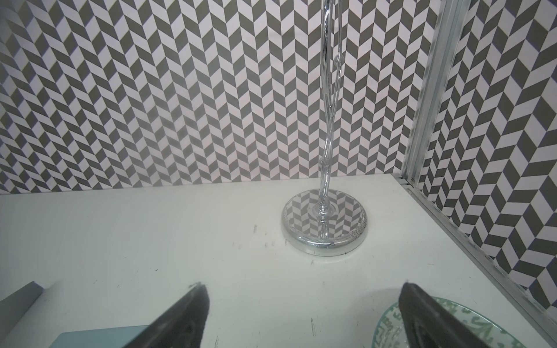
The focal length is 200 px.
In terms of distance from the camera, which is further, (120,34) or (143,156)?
(143,156)

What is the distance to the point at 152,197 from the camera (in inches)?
16.66

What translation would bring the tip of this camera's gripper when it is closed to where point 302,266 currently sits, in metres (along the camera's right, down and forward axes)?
(0.013, 0.056, 0.167)

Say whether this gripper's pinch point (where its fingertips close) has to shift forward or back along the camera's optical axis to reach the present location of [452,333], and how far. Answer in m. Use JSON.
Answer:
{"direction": "back", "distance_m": 0.032}

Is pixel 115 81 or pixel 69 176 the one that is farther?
pixel 69 176

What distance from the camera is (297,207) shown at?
12.91 inches

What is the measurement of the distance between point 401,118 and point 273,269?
0.390m

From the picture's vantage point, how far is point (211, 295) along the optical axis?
234 millimetres

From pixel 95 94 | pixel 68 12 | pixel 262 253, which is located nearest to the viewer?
pixel 262 253

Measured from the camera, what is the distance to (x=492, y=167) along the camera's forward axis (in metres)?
0.305

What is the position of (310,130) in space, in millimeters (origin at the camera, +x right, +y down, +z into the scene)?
(40, -104, 427)

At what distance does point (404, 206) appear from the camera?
1.195 ft

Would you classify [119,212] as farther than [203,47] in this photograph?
Yes

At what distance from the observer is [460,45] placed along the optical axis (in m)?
0.343

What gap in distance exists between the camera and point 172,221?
13.92 inches

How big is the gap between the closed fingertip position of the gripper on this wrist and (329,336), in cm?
13.9

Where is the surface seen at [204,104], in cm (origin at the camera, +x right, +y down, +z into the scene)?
(-17.8, -14.7, 39.5)

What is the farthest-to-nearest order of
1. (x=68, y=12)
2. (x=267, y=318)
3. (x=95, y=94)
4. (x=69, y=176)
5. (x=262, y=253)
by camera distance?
(x=69, y=176)
(x=95, y=94)
(x=68, y=12)
(x=262, y=253)
(x=267, y=318)

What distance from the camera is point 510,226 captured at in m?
0.284

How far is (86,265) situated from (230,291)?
23.0cm

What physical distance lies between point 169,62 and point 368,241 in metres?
0.455

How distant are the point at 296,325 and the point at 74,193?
58.3 centimetres

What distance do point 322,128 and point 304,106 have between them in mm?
59

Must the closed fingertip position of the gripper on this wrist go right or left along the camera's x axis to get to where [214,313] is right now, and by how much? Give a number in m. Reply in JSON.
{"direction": "left", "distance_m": 0.088}

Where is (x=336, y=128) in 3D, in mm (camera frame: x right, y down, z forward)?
(98, -109, 428)

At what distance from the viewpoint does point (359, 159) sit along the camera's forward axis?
45.9 centimetres

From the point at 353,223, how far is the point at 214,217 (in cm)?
24.2
